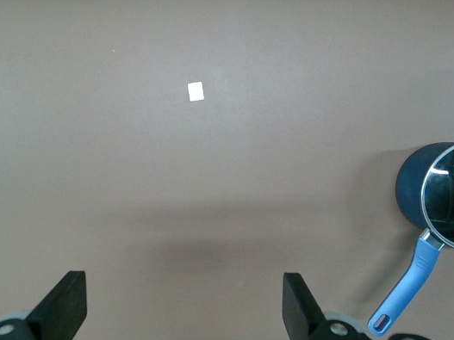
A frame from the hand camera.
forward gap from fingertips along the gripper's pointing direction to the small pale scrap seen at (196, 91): 43 cm
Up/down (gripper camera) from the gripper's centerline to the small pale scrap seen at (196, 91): Up
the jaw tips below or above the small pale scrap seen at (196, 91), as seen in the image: Below
